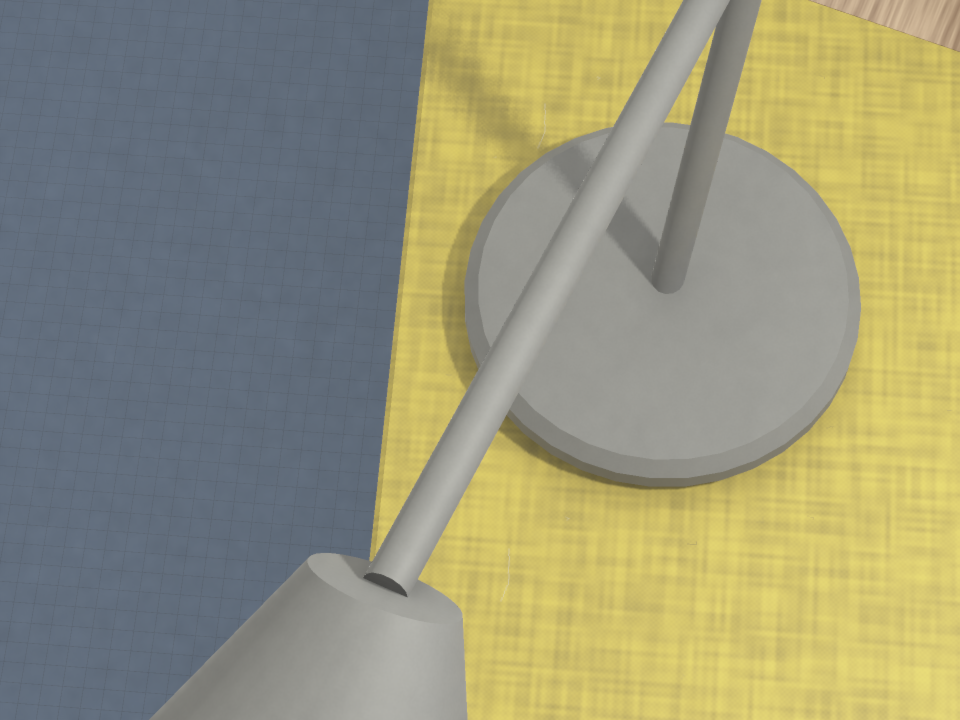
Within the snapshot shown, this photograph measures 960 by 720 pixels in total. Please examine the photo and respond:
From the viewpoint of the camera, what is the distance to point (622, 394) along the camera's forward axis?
840mm

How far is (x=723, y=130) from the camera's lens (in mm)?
798

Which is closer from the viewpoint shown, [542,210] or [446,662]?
[446,662]

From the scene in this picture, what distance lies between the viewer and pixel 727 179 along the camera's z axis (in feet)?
2.872

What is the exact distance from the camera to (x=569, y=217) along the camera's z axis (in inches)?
25.21

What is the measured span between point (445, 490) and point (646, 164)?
0.313 metres

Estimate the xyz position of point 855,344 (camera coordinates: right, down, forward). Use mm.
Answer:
(133, -5, 853)

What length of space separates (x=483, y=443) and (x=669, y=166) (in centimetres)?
29.9

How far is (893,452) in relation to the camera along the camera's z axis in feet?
2.788

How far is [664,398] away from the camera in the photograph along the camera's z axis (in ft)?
2.754

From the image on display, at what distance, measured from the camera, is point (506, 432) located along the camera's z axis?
0.854m

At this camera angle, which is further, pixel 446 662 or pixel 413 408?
pixel 413 408

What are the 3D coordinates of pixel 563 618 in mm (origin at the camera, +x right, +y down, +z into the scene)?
(29, 89, 825)

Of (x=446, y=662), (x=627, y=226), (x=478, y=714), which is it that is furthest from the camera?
(x=627, y=226)

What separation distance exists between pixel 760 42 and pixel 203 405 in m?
0.759

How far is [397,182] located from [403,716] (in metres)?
1.134

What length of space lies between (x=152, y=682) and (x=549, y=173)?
74.1 centimetres

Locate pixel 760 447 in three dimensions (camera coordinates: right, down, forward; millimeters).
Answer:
(97, 30, 834)

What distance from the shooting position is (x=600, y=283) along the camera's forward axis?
858 millimetres

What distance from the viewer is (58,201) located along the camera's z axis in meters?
1.669

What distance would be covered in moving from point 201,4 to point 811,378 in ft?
3.227

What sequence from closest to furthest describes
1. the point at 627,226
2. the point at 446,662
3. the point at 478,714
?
1. the point at 446,662
2. the point at 478,714
3. the point at 627,226
